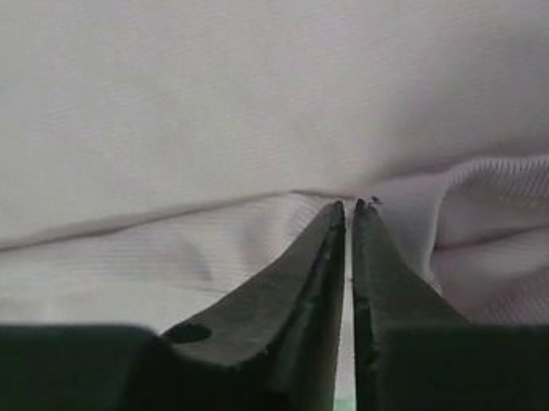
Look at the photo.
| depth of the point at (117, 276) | 0.20 m. |
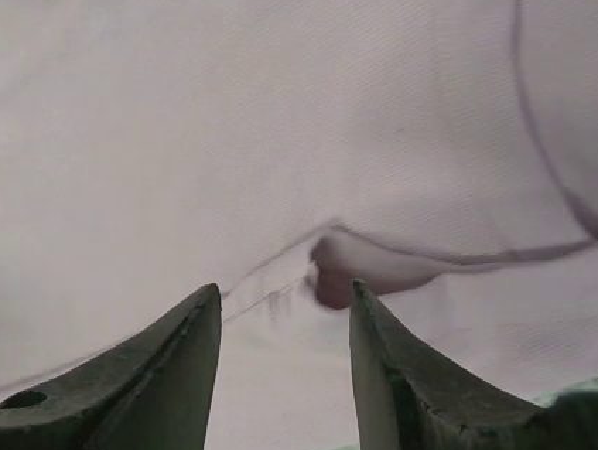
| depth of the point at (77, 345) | 0.29 m. |
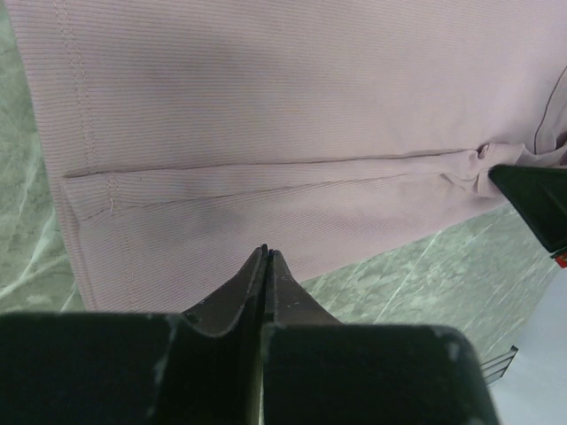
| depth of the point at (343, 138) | 0.21 m. |
